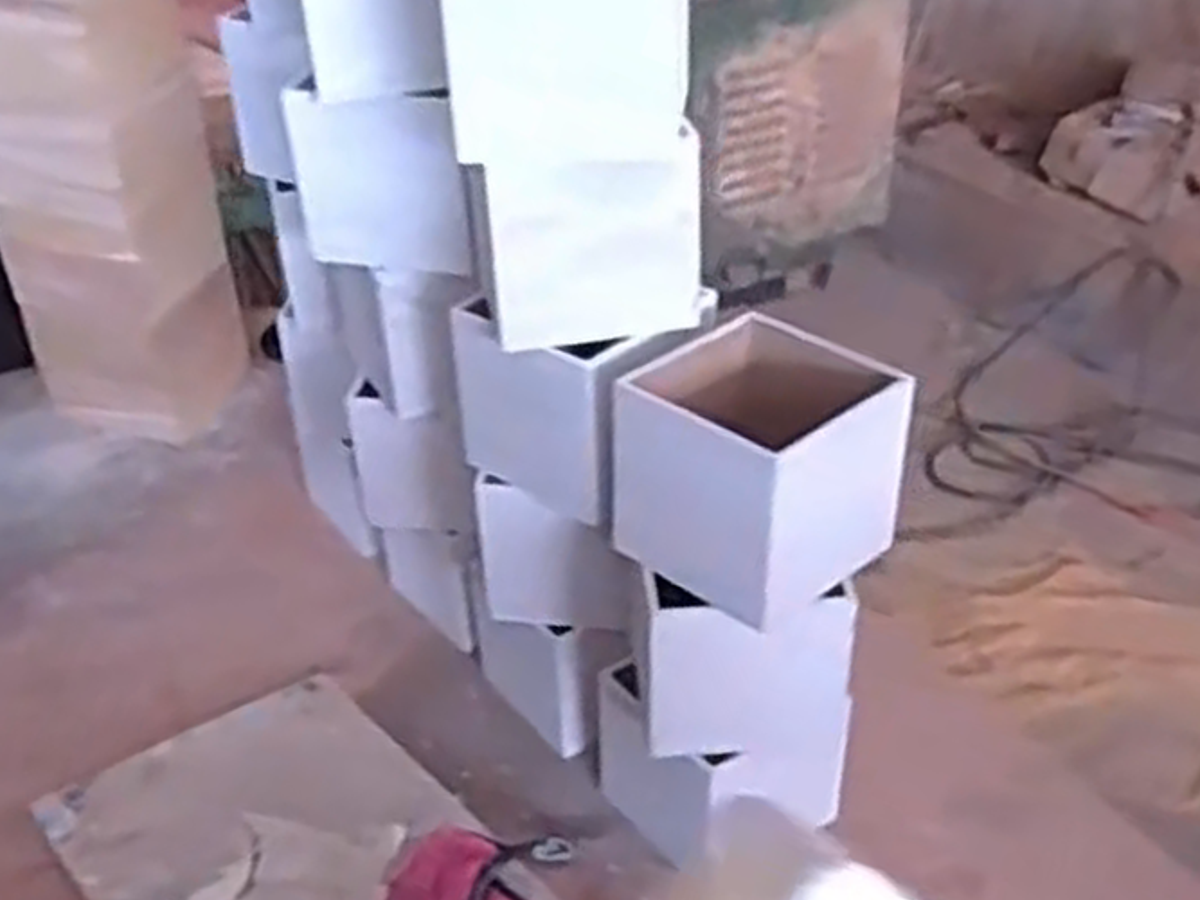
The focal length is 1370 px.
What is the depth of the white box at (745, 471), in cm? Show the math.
Edge pixels: (759, 313), (759, 631)
Physical span ≈ 17.4 cm
Span in pixels = 631 − 313 = 318 px
Distance = focal length × physical span ÷ span in pixels = 1370 × 17.4 ÷ 318 = 75.0 cm
